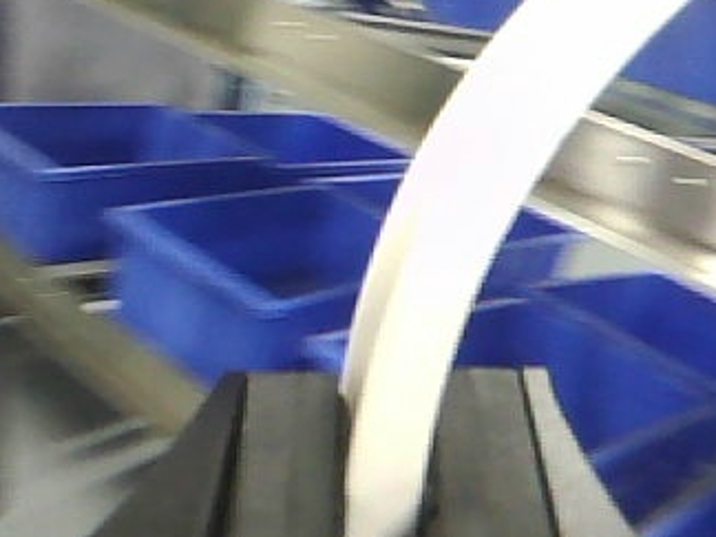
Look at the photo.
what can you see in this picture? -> a dark gripper is holding a curved white strip or tube, with blue plastic bins on metal racking blurred behind it.
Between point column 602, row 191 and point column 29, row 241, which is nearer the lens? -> point column 602, row 191
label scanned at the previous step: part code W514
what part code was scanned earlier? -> it was W514
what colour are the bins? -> they're blue.
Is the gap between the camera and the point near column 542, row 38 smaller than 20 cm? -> yep
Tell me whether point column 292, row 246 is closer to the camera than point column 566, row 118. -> nope
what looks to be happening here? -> a gripper seems to be moving something it has picked up past some storage bins.
